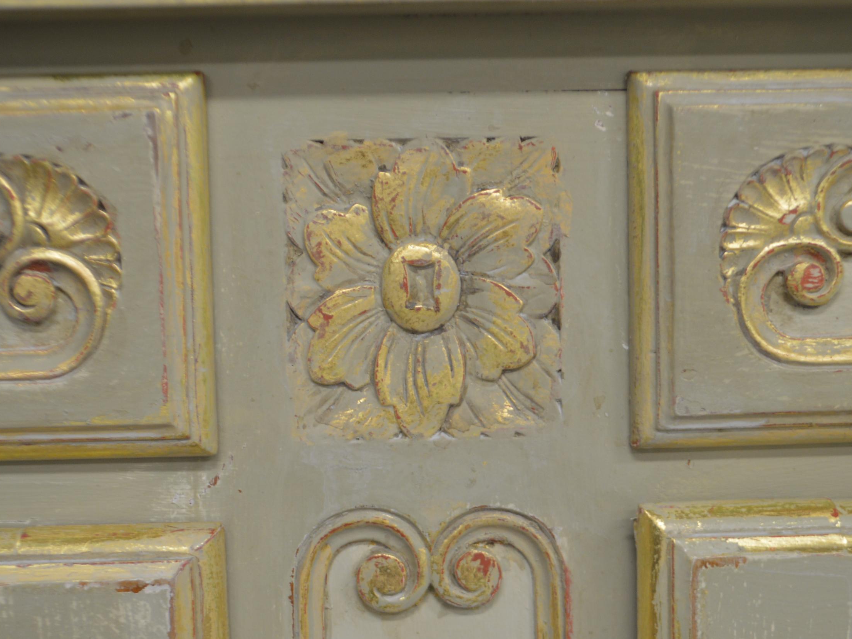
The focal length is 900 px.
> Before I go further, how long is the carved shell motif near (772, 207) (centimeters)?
6.3 cm.
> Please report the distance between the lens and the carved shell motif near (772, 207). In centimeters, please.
31.5 cm.
